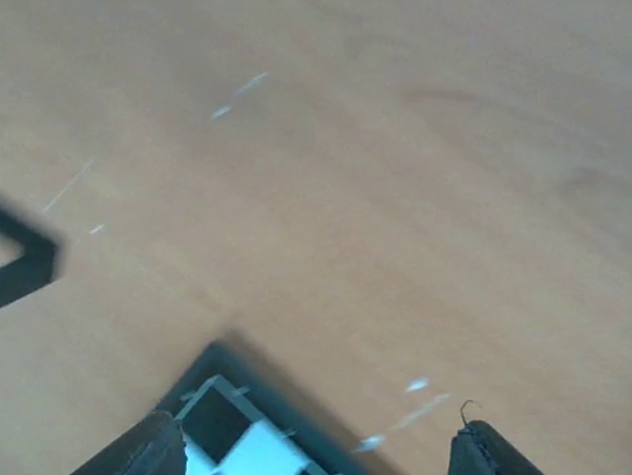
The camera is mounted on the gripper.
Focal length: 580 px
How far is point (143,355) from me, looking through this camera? Around 32.3 centimetres.
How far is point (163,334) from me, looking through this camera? Around 32.5 centimetres.
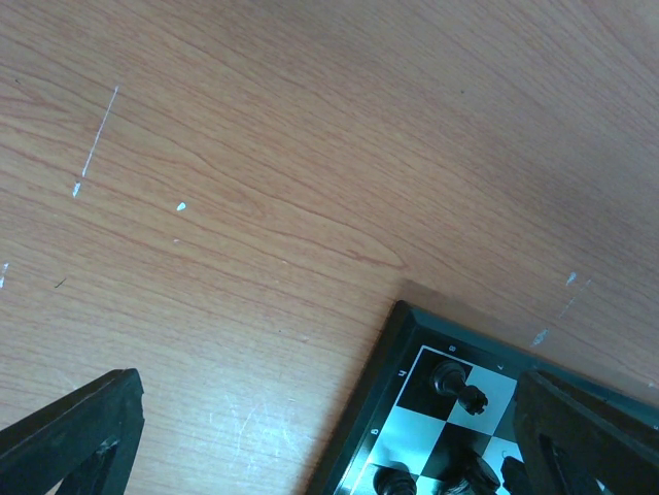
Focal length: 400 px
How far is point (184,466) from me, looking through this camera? Around 19.1 centimetres.
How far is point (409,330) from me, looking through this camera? Around 19.1 centimetres.
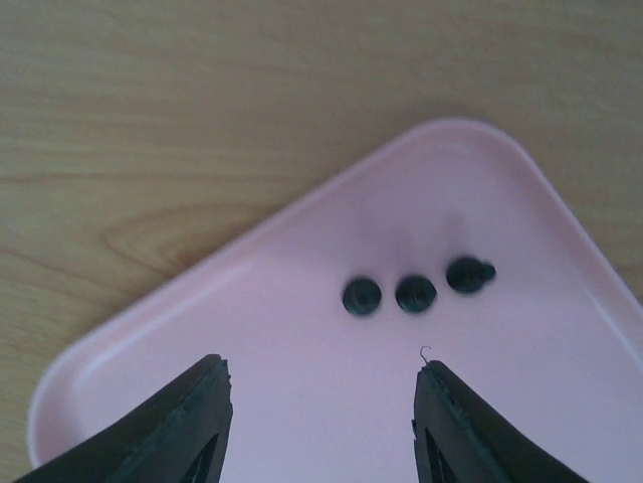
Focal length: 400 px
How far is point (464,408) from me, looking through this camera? Around 6.7 centimetres.
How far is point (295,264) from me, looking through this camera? Around 16.0 centimetres.
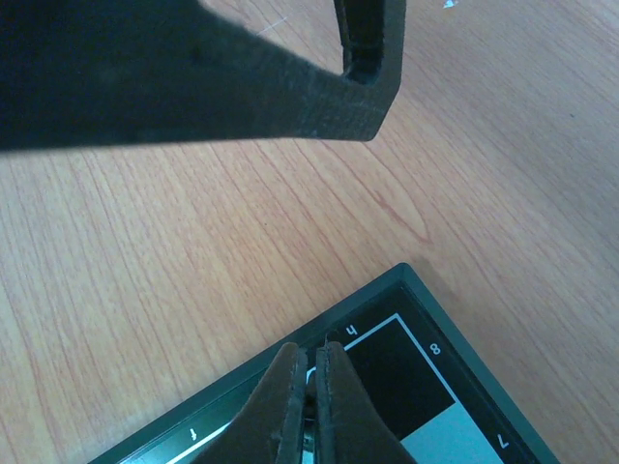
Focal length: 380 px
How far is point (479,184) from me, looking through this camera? Around 16.1 centimetres.
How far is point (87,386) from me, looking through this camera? Around 15.1 centimetres.
